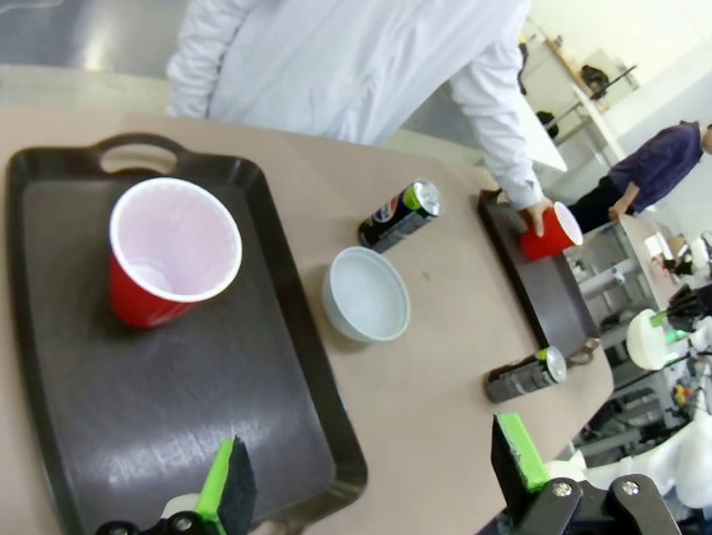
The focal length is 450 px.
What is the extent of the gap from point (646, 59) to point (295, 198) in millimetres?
4200

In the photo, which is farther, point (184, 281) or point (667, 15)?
point (667, 15)

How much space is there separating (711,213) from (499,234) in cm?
329.8

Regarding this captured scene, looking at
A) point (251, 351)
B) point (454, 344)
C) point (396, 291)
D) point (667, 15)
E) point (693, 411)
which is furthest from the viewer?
point (667, 15)

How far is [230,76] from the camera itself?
1.999 ft

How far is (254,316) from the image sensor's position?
0.446 meters

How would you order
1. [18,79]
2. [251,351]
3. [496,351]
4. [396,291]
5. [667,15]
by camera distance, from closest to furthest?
[251,351] → [396,291] → [496,351] → [18,79] → [667,15]

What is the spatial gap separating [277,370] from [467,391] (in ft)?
0.981

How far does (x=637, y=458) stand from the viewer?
0.812m

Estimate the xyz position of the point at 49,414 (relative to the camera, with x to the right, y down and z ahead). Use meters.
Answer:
(-0.236, 0.114, 0.280)

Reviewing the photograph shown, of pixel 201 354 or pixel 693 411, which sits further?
pixel 693 411

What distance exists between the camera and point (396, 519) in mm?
439

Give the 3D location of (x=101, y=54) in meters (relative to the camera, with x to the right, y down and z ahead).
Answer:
(-1.045, -0.876, 1.516)

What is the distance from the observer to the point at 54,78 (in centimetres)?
133.3

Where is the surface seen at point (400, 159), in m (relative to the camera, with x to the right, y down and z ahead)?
(0.077, -0.187, 0.768)

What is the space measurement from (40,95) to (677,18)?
465.7cm

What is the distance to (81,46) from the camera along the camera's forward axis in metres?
1.461

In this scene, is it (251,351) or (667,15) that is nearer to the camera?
(251,351)

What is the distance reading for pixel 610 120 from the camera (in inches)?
125.84

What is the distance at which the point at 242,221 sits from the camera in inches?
19.32

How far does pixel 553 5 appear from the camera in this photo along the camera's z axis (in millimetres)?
3662

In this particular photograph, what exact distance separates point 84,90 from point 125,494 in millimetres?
1628

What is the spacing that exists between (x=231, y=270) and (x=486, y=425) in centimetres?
45.1
